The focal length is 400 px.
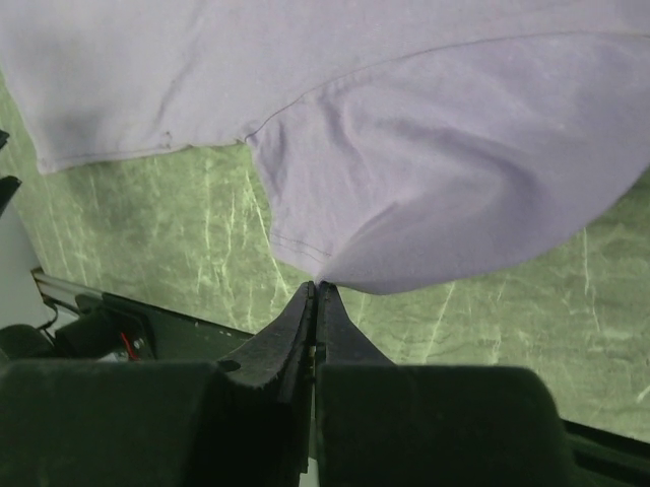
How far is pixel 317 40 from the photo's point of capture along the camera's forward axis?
0.715 feet

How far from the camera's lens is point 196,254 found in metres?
0.372

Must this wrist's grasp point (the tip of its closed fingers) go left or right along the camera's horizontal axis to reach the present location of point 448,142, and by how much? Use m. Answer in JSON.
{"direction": "right", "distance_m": 0.062}

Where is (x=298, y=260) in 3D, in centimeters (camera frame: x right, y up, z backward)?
(-2.6, -1.4, -28.9)

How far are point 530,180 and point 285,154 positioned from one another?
0.488ft

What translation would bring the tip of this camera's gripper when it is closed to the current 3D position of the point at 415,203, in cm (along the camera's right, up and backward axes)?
(5.0, 3.9, -6.5)

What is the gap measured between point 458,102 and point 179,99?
21.4 cm

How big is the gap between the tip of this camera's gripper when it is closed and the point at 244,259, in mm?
194

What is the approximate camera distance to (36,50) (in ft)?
1.339

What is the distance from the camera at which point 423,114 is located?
198 millimetres

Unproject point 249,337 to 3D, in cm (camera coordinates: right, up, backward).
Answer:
(-7.8, -8.9, -37.0)

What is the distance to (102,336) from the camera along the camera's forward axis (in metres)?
0.513

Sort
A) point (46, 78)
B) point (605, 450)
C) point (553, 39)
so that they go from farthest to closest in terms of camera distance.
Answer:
point (46, 78) → point (605, 450) → point (553, 39)

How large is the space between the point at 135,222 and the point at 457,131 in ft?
1.164

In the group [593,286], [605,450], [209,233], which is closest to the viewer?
[593,286]

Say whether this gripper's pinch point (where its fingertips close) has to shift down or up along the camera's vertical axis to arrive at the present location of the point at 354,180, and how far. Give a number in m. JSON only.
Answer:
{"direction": "up", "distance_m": 0.055}

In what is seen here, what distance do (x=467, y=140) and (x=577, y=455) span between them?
0.180 meters

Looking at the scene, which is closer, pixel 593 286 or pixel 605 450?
pixel 593 286

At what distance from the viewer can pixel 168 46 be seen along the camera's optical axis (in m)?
0.288

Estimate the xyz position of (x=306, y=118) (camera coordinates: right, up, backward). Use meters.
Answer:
(-0.017, 0.075, -0.241)

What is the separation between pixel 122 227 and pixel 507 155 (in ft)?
1.344

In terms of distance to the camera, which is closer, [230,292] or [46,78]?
[230,292]

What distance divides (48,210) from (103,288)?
5.56 inches

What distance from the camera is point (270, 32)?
234 mm

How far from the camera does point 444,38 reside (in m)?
0.180

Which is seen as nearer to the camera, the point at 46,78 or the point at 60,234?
the point at 46,78

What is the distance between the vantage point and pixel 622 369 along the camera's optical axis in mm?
187
